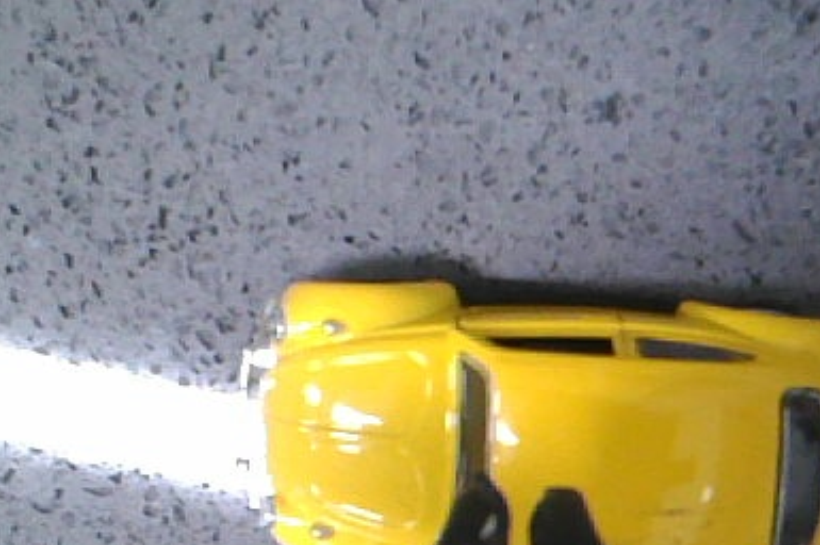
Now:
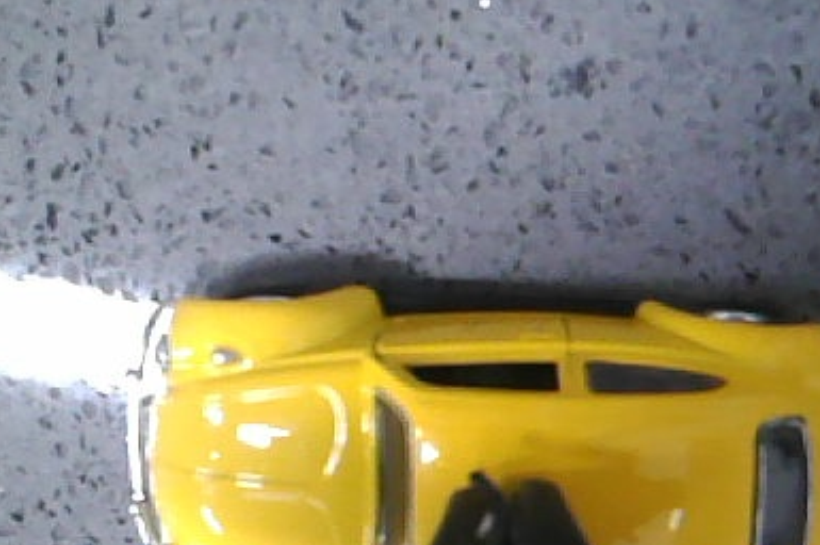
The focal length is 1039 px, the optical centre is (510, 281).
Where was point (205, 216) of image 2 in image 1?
[291, 219]
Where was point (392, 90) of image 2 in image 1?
[452, 117]
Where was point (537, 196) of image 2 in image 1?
[572, 208]
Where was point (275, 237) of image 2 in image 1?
[349, 238]
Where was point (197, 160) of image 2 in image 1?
[286, 172]
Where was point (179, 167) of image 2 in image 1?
[272, 178]
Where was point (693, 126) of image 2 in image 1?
[705, 150]
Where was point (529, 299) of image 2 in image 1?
[564, 296]
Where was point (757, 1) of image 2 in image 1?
[758, 47]
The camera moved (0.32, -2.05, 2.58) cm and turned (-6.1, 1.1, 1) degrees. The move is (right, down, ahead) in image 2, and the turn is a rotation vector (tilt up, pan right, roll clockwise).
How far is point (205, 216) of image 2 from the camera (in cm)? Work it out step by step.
Same point in image 1: (291, 219)
Lens distortion: small
Corrected for the turn = (291, 219) rotated by (6.1, -1.1, -1) degrees = (265, 110)
Parallax in y = 110 - 216 = -106 px
Pixels from centre = 110 - 281 = -171 px
Depth = (focal length * move down - pixels from centre * move ahead) / parallax = (1039 * (-2.05) - (-171) * 2.58) / (-106) = (-2129.95 - (-441.18)) / (-106) = -1688.77 / (-106) = 15.9 cm
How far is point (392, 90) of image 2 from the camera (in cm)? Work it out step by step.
Same point in image 1: (452, 117)
Lens distortion: small
Corrected for the turn = (452, 117) rotated by (6.1, -1.1, -1) degrees = (426, 2)
Parallax in y = 2 - 90 = -88 px
Pixels from centre = 2 - 281 = -279 px
Depth = (focal length * move down - pixels from centre * move ahead) / parallax = (1039 * (-2.05) - (-279) * 2.58) / (-88) = (-2129.95 - (-719.82)) / (-88) = -1410.13 / (-88) = 16.0 cm
